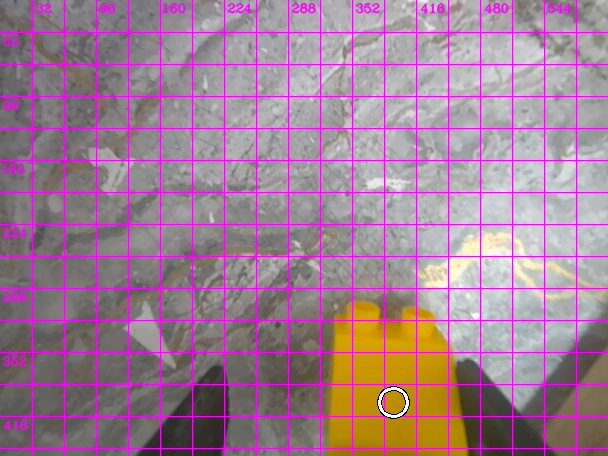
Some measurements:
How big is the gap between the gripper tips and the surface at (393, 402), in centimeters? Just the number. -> 1.9
